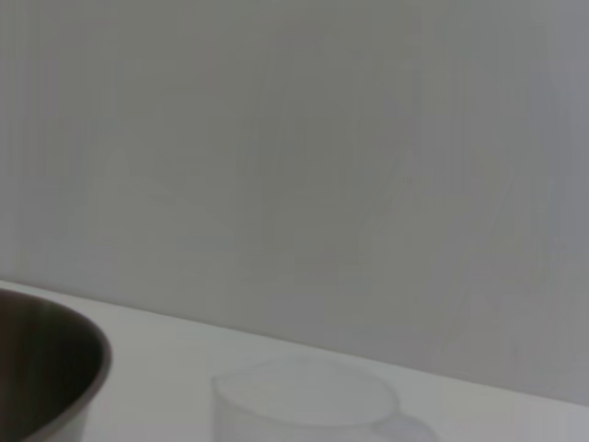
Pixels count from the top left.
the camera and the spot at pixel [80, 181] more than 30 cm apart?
Yep
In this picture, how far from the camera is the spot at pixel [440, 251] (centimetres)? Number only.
45.1
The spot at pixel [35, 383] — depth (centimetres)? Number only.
25.0
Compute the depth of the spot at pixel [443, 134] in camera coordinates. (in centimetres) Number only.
43.2
